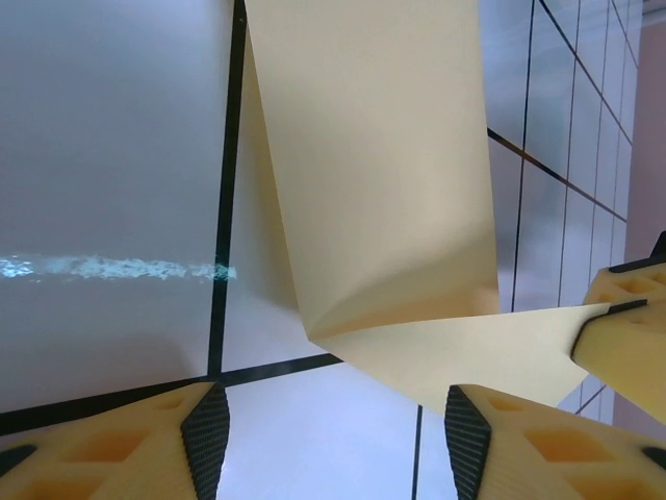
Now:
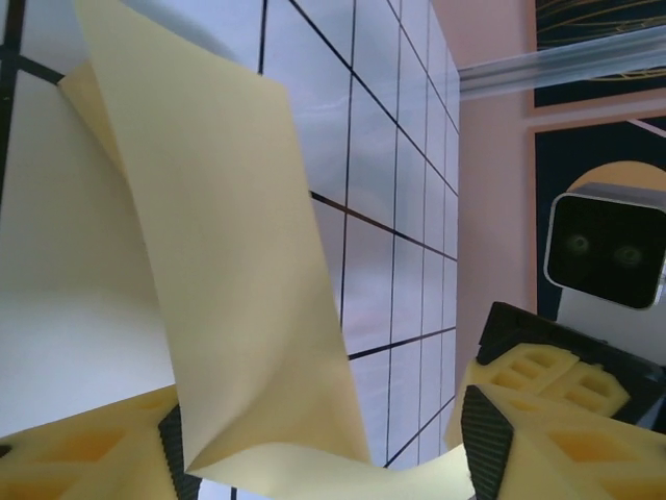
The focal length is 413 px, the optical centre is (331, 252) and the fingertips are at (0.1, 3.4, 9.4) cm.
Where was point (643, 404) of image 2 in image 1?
out of view
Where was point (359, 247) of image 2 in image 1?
[534, 197]
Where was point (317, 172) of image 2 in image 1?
[498, 112]
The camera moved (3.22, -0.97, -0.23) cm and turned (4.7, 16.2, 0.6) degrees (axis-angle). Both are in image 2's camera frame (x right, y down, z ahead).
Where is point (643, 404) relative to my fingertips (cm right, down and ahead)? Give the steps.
Same point in image 1: out of view, so can't triangulate
Estimated depth: about 13.1 cm
Right of the camera = (x - centre x) * depth / focal length = (643 - 331) * 13.1 / 413 = 9.9 cm
Down from the camera = (y - centre y) * depth / focal length = (404 - 252) * 13.1 / 413 = 4.8 cm
From the fingertips = (right, down, depth) - fingertips = (9.9, 4.8, 13.1) - (0.1, 3.4, 9.4) = (9.8, 1.4, 3.7) cm
If I closed now, would that point be between the fingertips? no
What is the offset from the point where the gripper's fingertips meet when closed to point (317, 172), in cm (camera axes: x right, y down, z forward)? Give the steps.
Same point in image 1: (498, 112)
Lens distortion: small
With the camera's turn undone = (498, 112) rotated by (-4.7, -16.2, -0.6) degrees = (370, 156)
Shift in x = 370 - 317 = 53 px
Pixels from centre = 370 - 331 = 39 px
Depth = (focal length * move right - pixels from centre * move ahead) / shift = (413 * 3.22 - 39 * (-0.23)) / 53 = (1329.86 - (-8.97)) / 53 = 1338.83 / 53 = 25.3 cm
Right of the camera = (x - centre x) * depth / focal length = (317 - 331) * 25.3 / 413 = -0.9 cm
Down from the camera = (y - centre y) * depth / focal length = (172 - 252) * 25.3 / 413 = -4.9 cm
From the fingertips = (right, down, depth) - fingertips = (-0.9, -4.9, 25.3) - (0.1, 3.4, 9.4) = (-1.0, -8.3, 15.9) cm
If I closed now, would that point be between the fingertips? no
